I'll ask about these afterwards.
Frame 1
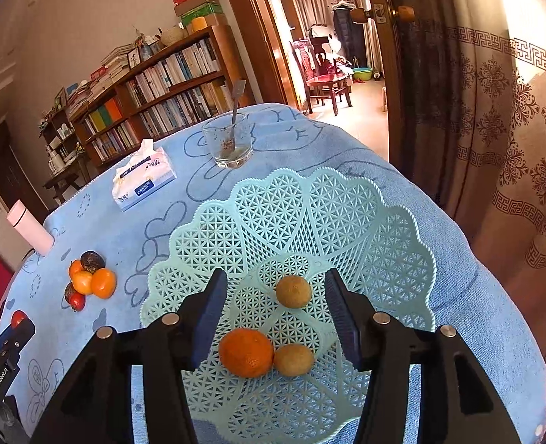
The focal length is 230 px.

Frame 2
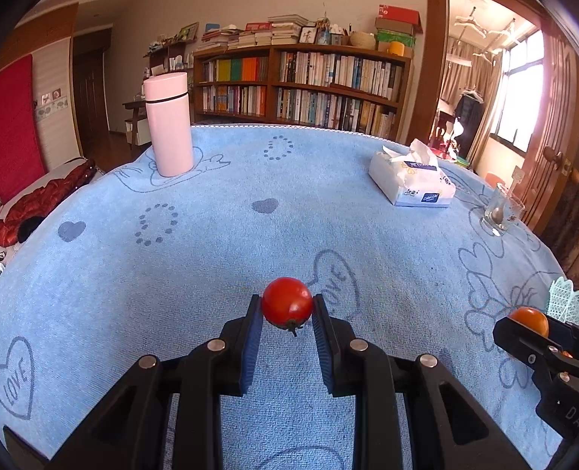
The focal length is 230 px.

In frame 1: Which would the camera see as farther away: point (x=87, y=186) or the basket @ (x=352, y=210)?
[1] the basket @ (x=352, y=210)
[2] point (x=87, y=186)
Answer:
2
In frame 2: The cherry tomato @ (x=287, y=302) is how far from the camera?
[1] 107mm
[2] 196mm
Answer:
1
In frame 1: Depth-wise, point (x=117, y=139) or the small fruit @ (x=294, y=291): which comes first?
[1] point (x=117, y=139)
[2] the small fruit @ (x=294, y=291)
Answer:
2
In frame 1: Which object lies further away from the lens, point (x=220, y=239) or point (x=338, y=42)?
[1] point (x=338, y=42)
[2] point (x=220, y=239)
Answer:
1
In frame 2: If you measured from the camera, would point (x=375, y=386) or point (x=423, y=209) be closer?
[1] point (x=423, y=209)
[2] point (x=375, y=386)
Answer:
2
